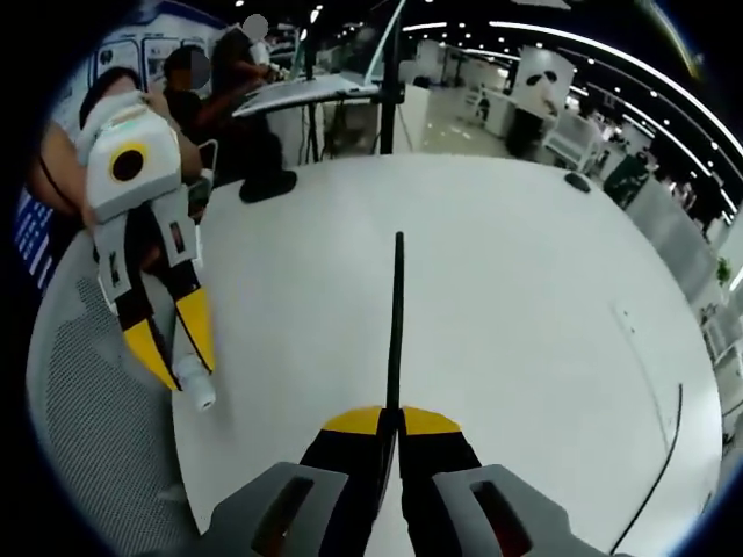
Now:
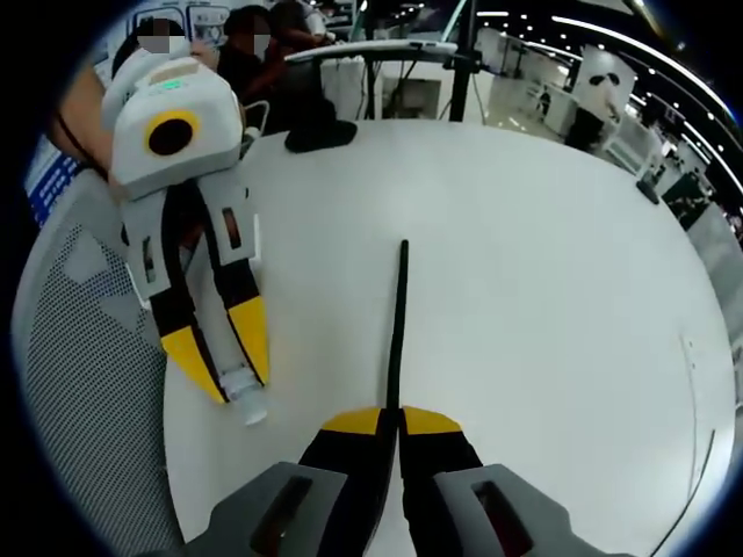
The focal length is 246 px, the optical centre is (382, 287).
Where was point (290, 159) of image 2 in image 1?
[245, 208]
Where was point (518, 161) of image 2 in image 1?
[437, 183]
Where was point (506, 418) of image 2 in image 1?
[427, 385]
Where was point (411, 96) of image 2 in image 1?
[352, 119]
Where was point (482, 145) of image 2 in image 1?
[405, 174]
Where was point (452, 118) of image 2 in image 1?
[382, 151]
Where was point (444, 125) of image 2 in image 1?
[373, 159]
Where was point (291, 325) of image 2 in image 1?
[265, 339]
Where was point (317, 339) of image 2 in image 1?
[284, 346]
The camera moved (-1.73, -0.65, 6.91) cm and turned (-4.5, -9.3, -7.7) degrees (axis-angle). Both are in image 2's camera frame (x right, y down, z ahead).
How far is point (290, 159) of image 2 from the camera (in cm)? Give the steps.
In image 1: (245, 208)
Lens distortion: too large to triangulate
Depth by eye ~ 27.1 cm
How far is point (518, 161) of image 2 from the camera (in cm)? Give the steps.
In image 1: (437, 183)
Lens distortion: too large to triangulate
Depth by eye ~ 28.8 cm
